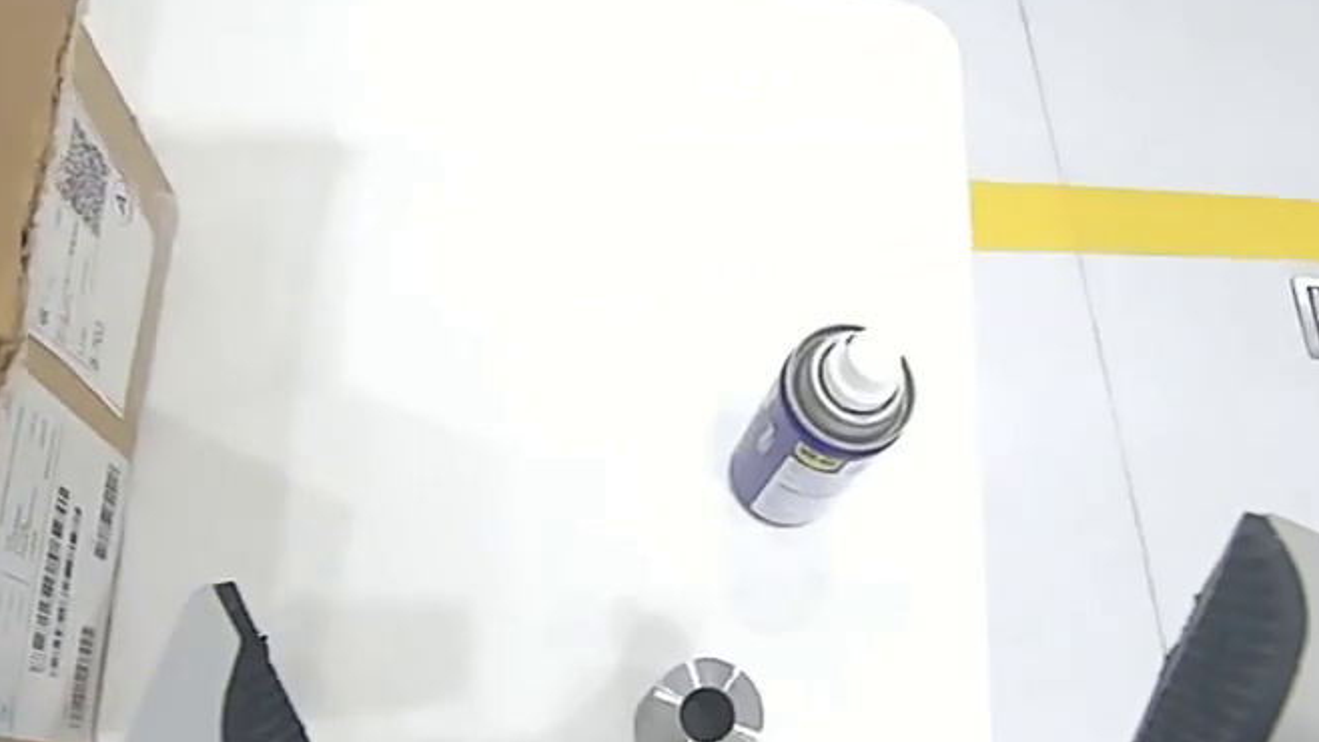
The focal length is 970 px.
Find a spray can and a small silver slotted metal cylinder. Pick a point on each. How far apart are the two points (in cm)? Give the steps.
Spray can: at (822, 428), depth ≈ 30.6 cm
Small silver slotted metal cylinder: at (698, 722), depth ≈ 31.7 cm
Difference across the image ≈ 10.3 cm
Depth difference = 31.7 - 30.6 = 1.1 cm
Distance = √(difference across the image² + depth difference²) = √(10.3² + 1.1²) = 10.4 cm
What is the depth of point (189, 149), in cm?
37.5
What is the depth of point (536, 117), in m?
0.411
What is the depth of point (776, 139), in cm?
43.3
